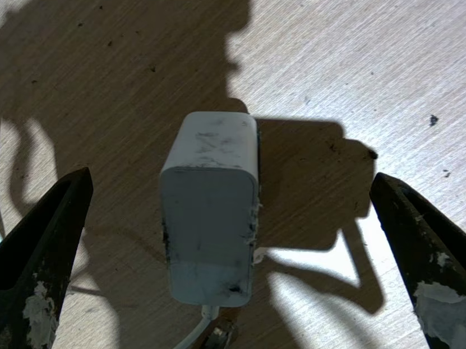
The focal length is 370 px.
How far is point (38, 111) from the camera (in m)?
0.156
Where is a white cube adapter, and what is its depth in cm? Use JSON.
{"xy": [210, 216], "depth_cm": 10.0}
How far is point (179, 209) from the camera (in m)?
0.100
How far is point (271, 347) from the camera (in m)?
0.171
